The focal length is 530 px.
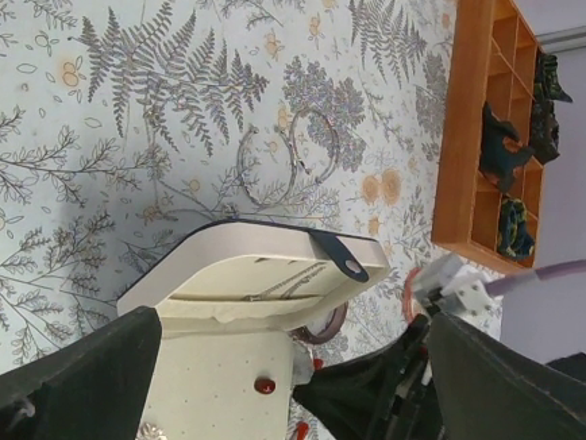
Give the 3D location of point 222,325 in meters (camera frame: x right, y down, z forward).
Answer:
(-0.047, 0.071, 0.349)

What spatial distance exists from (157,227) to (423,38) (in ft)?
1.41

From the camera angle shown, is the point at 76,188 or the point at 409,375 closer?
the point at 76,188

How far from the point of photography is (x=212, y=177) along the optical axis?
0.39 meters

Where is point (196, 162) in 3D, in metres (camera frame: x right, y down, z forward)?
(-0.069, -0.040, 0.378)

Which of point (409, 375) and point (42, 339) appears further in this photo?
point (409, 375)

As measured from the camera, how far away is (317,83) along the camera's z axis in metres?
0.48

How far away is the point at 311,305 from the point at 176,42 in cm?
20.8

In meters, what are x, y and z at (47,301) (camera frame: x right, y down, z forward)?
(-0.140, 0.047, 0.297)

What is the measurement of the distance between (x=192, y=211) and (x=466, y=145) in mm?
398

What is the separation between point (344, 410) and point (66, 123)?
10.80 inches

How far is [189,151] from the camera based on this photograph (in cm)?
37.4

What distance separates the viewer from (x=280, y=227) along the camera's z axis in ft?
0.90

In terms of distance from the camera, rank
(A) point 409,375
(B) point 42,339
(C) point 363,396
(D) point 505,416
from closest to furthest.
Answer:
(D) point 505,416
(B) point 42,339
(A) point 409,375
(C) point 363,396

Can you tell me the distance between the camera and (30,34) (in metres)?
0.29

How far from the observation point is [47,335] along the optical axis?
0.30 m

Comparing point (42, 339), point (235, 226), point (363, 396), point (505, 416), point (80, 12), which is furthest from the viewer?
point (363, 396)

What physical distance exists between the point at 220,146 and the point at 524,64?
1.903ft

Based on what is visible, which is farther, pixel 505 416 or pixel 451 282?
pixel 451 282

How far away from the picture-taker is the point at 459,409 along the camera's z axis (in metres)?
0.12

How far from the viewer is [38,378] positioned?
0.295 feet

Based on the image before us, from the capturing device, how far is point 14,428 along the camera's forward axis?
7.3cm

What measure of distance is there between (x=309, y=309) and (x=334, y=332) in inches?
4.23
